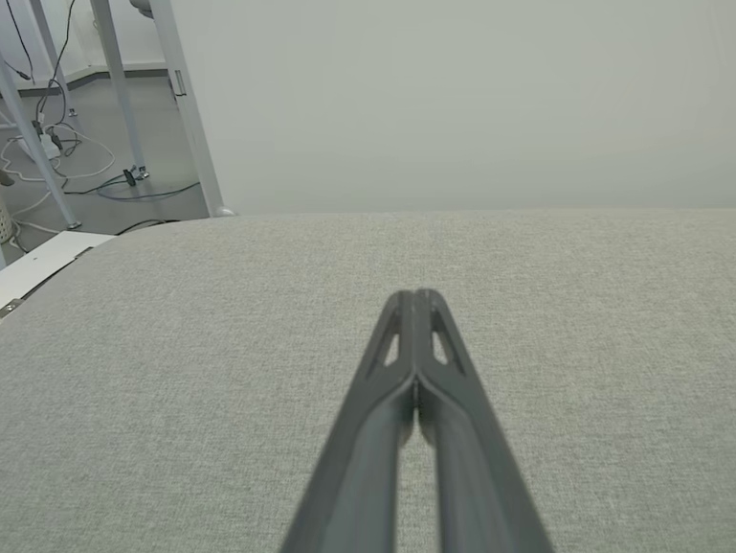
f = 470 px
What distance separates the surface at 734,461 from the camera in centimeters?
21.8 cm
Need to know the nearer one: the surface at 86,452 or the surface at 395,29.
the surface at 86,452
distance the surface at 395,29 and the surface at 311,51
[centimeters]
11.6 cm
Is the surface at 610,177 or the surface at 254,253 the nearer one?
the surface at 254,253
Less than 69 cm from the camera: is that where the surface at 201,378 is? Yes or no?
yes
For this image, determine the depth of the surface at 311,51. [centimeters]
62.1 cm
Report the point-to-point distance between the surface at 201,378 and the surface at 254,253. [centimeters]
15.0 cm
